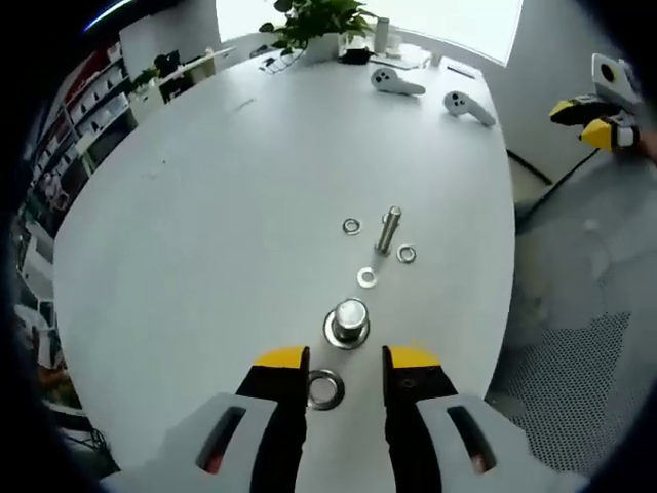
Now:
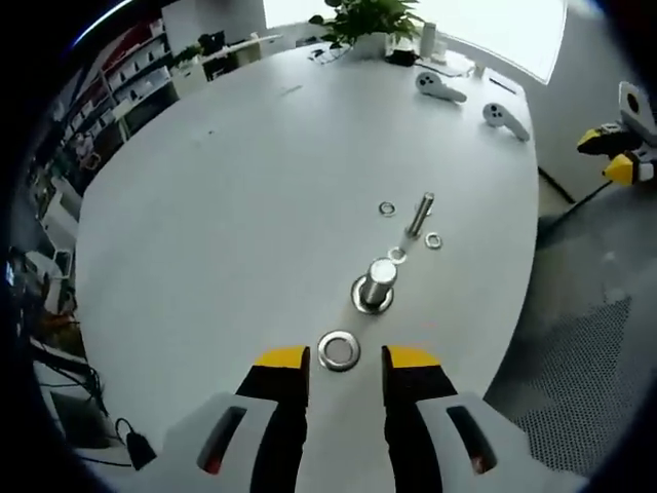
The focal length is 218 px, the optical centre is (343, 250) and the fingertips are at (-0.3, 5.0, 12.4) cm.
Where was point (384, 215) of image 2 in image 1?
[349, 233]
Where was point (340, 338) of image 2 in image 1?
[321, 377]
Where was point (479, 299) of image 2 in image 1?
[463, 308]
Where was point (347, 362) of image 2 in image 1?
[332, 398]
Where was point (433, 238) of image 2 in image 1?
[406, 251]
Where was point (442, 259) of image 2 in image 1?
[417, 272]
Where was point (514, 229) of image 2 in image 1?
[490, 223]
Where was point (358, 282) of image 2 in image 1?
[330, 316]
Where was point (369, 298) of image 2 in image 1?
[342, 335]
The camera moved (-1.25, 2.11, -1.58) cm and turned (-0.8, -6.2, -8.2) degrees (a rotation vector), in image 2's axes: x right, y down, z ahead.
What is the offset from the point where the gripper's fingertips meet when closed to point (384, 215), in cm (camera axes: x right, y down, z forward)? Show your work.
Match in image 1: (349, 233)
Lens distortion: small
Corrected for the turn = (349, 233) rotated by (0.8, 6.2, 8.2) degrees = (375, 233)
Parallax in y = 233 - 215 = 18 px
Pixels from centre = 233 - 250 = -17 px
Depth = (focal length * move down - pixels from centre * move ahead) / parallax = (218 * 2.11 - (-17) * (-1.58)) / 18 = (459.98 - 26.86) / 18 = 433.12 / 18 = 24.1 cm
Right of the camera ≈ 4.7 cm
Down from the camera ≈ -4.0 cm
Offset = (right, down, depth) - fingertips = (4.7, -4.0, 24.1) - (-0.3, 5.0, 12.4) = (5.0, -9.0, 11.7) cm
Would closing now pinch that exact spot? no
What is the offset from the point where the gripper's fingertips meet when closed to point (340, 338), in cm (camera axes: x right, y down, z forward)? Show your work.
Match in image 1: (321, 377)
Lens distortion: too large to triangulate
Depth ≈ 17.8 cm
Right of the camera ≈ -0.3 cm
Down from the camera ≈ 7.6 cm
Offset = (right, down, depth) - fingertips = (-0.3, 7.6, 17.8) - (-0.3, 5.0, 12.4) = (0.0, 2.6, 5.4) cm
Would closing now pinch that exact spot? no
